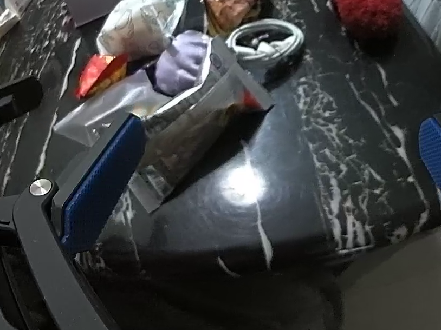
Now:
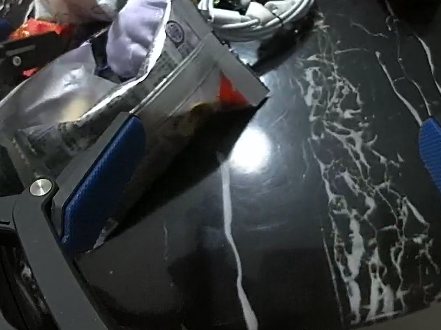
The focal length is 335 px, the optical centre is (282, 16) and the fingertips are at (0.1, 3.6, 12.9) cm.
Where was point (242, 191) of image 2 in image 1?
[259, 163]
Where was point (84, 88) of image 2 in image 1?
[149, 99]
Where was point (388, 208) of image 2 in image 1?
[355, 171]
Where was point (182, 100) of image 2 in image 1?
[221, 102]
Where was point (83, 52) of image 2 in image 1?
[140, 76]
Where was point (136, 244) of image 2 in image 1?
[184, 205]
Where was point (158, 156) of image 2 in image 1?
[203, 140]
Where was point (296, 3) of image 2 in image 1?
[290, 43]
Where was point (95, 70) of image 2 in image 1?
[152, 88]
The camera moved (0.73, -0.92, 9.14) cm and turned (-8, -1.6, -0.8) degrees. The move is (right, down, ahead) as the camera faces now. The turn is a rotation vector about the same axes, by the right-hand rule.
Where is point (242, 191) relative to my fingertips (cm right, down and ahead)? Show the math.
In image 1: (259, 163)
Lens distortion: noticeable, but triangulation still works here
Without the rotation = (259, 163) rotated by (8, 1.6, 0.8) degrees = (268, 110)
Disparity in y = 110 - 191 = -81 px
Pixels from centre = 110 - 16 = 94 px
Depth = (focal length × move down - pixels from centre × move ahead) / disparity = (335 × (-0.92) - 94 × 9.14) / (-81) = (-308.2 - 859.16) / (-81) = -1167.36 / (-81) = 14.4 cm
Right of the camera ≈ -1.9 cm
Down from the camera ≈ 8.4 cm
From the fingertips = (right, down, depth) - fingertips = (-1.9, 8.4, 14.4) - (0.1, 3.6, 12.9) = (-2.0, 4.8, 1.5) cm
Between the fingers? no
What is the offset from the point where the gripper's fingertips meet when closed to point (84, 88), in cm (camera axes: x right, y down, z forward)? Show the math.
In image 1: (149, 99)
Lens distortion: too large to triangulate
Depth ≈ 14.7 cm
Right of the camera ≈ -10.2 cm
Down from the camera ≈ 3.7 cm
From the fingertips = (right, down, depth) - fingertips = (-10.2, 3.7, 14.7) - (0.1, 3.6, 12.9) = (-10.3, 0.1, 1.8) cm
Between the fingers? no
